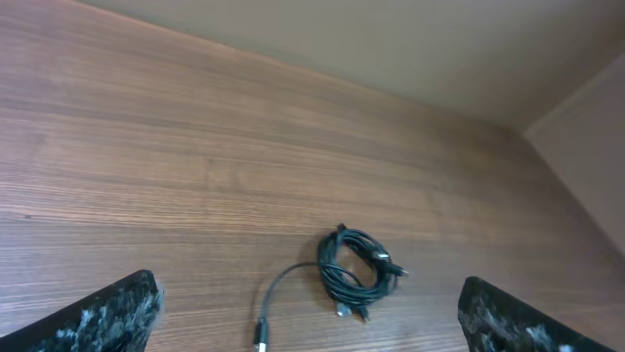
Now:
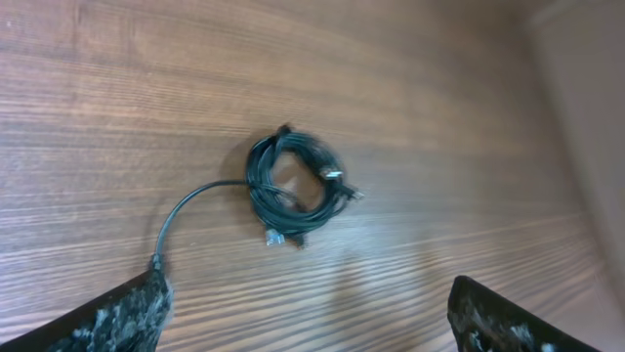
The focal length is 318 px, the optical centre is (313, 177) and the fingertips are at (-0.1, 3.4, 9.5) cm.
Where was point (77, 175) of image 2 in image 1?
[209, 262]
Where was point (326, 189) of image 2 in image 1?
[379, 271]
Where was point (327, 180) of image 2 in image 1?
[379, 260]
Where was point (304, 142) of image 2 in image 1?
[356, 236]
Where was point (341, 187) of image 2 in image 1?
[390, 265]
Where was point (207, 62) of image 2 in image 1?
[283, 186]
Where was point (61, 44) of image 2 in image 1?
[199, 182]
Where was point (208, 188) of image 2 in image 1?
[292, 269]
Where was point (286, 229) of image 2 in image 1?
[351, 300]
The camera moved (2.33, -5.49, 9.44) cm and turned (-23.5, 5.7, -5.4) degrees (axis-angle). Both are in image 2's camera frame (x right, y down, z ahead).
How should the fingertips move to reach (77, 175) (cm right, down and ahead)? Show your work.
In image 1: (209, 262)
Lens distortion: small
Corrected for the turn = (209, 262) rotated by (23.5, -5.7, 5.4) degrees = (173, 118)
Shift in x = 173 − 77 = 96 px
Pixels from centre = 173 − 313 = -140 px
Depth = (focal length × move right − pixels from centre × move ahead) ÷ shift = (318 × 2.33 − (-140) × 9.44) ÷ 96 = (740.94 − (-1321.6)) ÷ 96 = 2062.54 ÷ 96 = 21.5 cm
Right of the camera = (x − centre x) × depth ÷ focal length = (77 − 313) × 21.5 ÷ 318 = -16.0 cm
Down from the camera = (y − centre y) × depth ÷ focal length = (175 − 177) × 21.5 ÷ 318 = -0.1 cm
Offset = (right, down, depth) − fingertips = (-16.0, -0.1, 21.5) − (-0.1, 3.4, 9.5) = (-15.9, -3.5, 12.0) cm
Would the fingertips close on that exact spot? no
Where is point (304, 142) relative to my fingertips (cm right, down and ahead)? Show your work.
In image 1: (356, 236)
Lens distortion: small
Corrected for the turn = (356, 236) rotated by (23.5, -5.7, 5.4) degrees = (324, 106)
Shift in y = 106 − 142 = -36 px
Pixels from centre = 106 − 177 = -71 px
Depth = (focal length × move down − pixels from centre × move ahead) ÷ shift = (318 × (-5.49) − (-71) × 9.44) ÷ (-36) = (-1745.82 − (-670.24)) ÷ (-36) = -1075.58 ÷ (-36) = 29.9 cm
Right of the camera = (x − centre x) × depth ÷ focal length = (304 − 313) × 29.9 ÷ 318 = -0.8 cm
Down from the camera = (y − centre y) × depth ÷ focal length = (142 − 177) × 29.9 ÷ 318 = -3.3 cm
Offset = (right, down, depth) − fingertips = (-0.8, -3.3, 29.9) − (-0.1, 3.4, 9.5) = (-0.7, -6.7, 20.4) cm
Would the fingertips close on that exact spot? no
